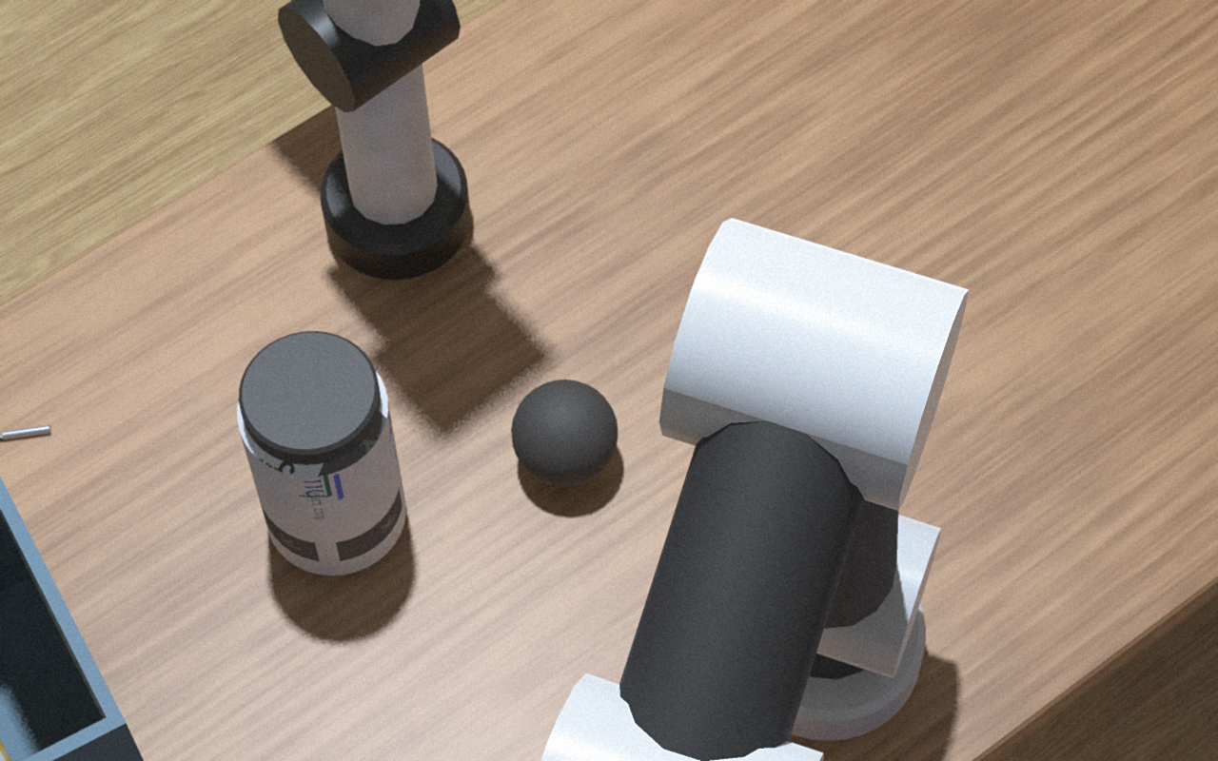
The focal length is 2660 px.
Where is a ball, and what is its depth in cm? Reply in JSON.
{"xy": [564, 433], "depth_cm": 137.9}
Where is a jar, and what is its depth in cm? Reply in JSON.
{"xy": [322, 452], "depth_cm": 127.7}
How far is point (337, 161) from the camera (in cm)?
148.2
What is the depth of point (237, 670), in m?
1.375
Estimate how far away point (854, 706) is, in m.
1.325
